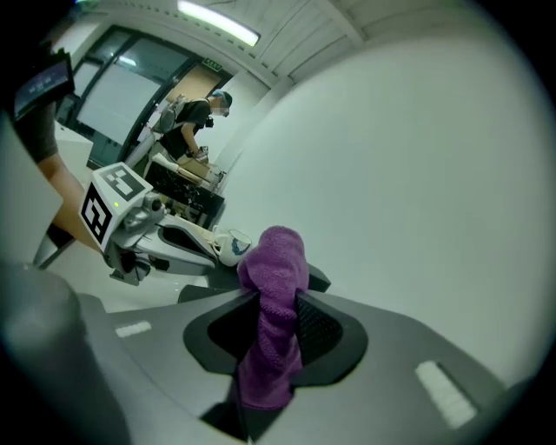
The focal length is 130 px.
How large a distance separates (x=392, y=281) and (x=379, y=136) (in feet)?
0.903

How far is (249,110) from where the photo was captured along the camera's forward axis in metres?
1.628

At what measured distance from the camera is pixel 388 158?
0.584ft

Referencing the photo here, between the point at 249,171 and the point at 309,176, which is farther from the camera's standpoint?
the point at 249,171

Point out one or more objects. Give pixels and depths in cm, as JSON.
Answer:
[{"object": "purple cloth", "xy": [274, 304], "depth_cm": 8.7}]

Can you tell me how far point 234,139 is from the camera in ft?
4.930

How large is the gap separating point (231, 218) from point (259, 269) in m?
0.585

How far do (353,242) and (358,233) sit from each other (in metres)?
0.015

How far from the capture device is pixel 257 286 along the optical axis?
93 millimetres

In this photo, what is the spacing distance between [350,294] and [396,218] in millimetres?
121

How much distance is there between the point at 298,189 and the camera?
0.335 meters

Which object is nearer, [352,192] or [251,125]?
[352,192]

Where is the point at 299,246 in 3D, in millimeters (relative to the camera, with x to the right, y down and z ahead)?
(17, 21, 110)

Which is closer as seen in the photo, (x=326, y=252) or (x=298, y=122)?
(x=326, y=252)

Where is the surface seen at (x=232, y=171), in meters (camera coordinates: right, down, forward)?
(-0.484, -0.522, 1.278)

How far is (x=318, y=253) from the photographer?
0.217 m

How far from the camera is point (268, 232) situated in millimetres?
108

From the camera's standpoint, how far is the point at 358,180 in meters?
0.213
